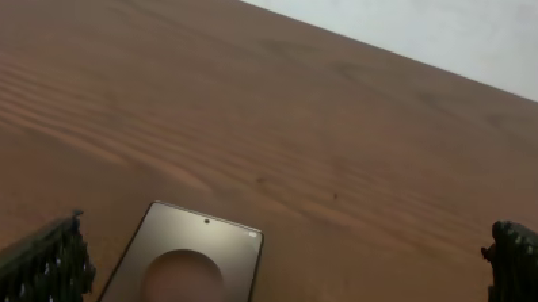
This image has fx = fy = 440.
> Which side of the fingers is the phone at pixel (180, 281) on, and how far over, in inches? Return JSON. Positive means right.
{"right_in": -2.6}
> If the hand keeps moving straight where it points, how far until the fingertips are level with the phone at pixel (180, 281), in inches? Return JSON.
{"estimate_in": 4.0}
> Which way in the onboard image, up or down, gets the tool pointing at the phone at pixel (180, 281)? Return JSON.
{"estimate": "down"}
